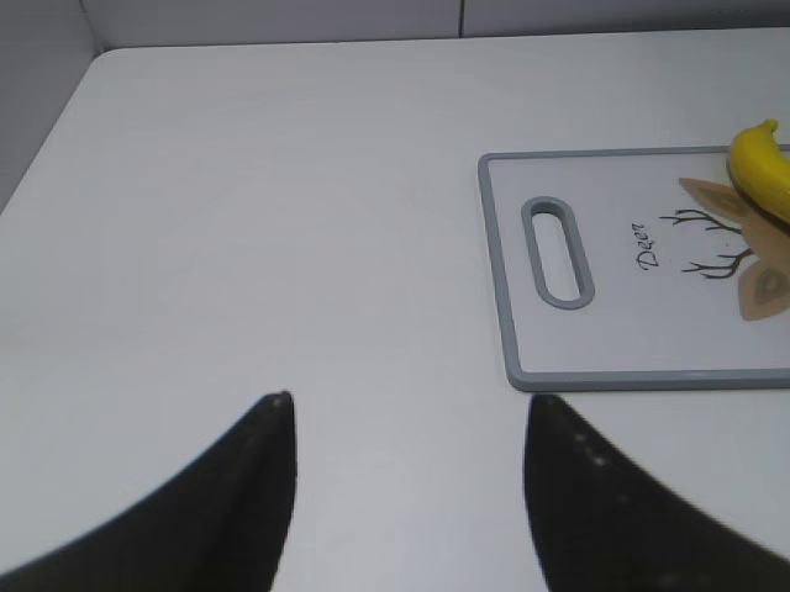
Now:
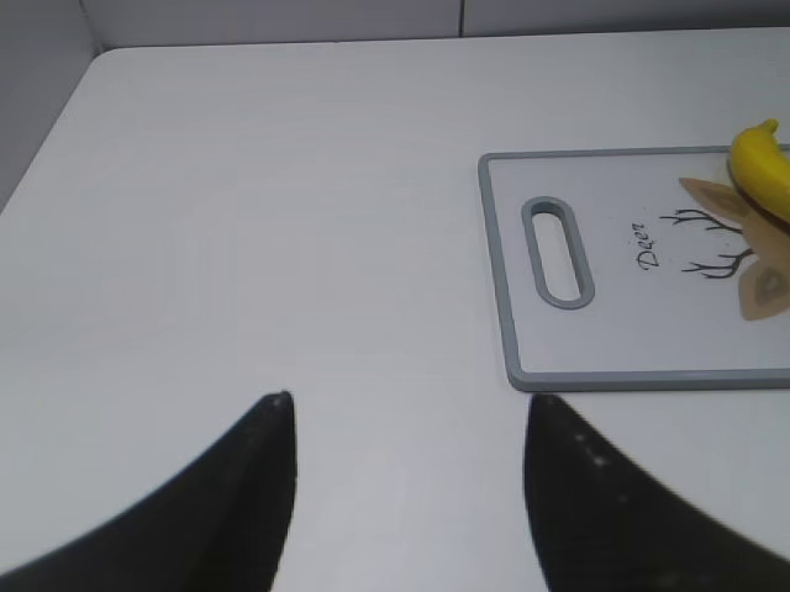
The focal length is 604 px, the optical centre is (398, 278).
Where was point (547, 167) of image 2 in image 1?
[547, 167]
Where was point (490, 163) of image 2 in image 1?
[490, 163]
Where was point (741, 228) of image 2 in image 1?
[740, 228]
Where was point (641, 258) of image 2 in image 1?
[640, 258]
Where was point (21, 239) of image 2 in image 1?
[22, 239]
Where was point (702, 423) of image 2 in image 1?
[702, 423]
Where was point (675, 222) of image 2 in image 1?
[675, 222]
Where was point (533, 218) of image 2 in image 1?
[533, 219]
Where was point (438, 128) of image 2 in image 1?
[438, 129]
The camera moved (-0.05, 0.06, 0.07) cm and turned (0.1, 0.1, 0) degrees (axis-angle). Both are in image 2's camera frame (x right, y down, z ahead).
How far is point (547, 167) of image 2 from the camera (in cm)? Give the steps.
In image 1: (547, 167)
Lens distortion: small
Without the rotation = (547, 167) rotated by (-0.1, -0.1, 0) degrees = (546, 168)
Shift in x = 546 - 547 = -1 px, too small to triangulate
Depth ≈ 50.6 cm
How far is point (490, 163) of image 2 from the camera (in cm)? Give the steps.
In image 1: (490, 163)
Lens distortion: small
Without the rotation = (490, 163) rotated by (-0.1, -0.1, 0) degrees = (489, 164)
Shift in x = 489 - 490 = -1 px, too small to triangulate
Depth ≈ 51.2 cm
